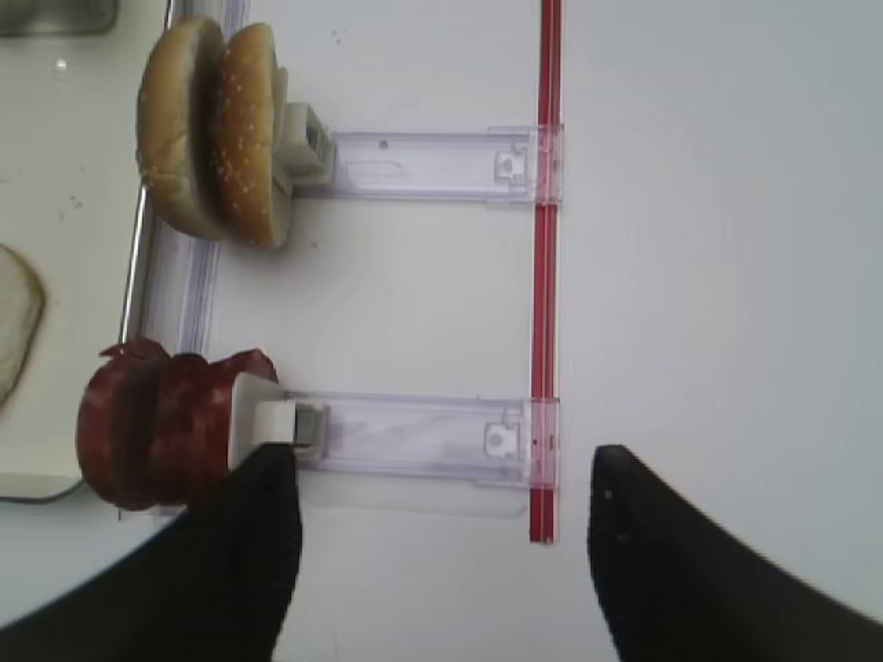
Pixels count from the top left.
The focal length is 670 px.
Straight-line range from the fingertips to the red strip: 18 cm.
